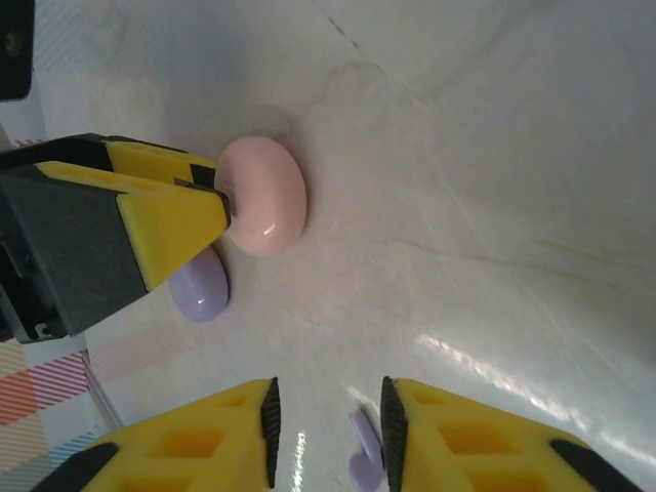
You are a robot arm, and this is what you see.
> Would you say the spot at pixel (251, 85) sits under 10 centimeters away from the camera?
nope
